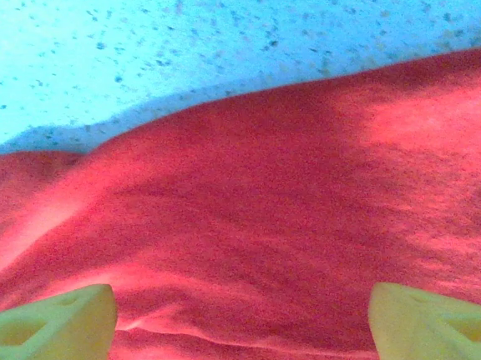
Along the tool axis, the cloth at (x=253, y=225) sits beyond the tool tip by 5.4 cm.
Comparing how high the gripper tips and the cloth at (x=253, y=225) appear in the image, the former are lower.
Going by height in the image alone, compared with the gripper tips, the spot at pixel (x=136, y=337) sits lower.
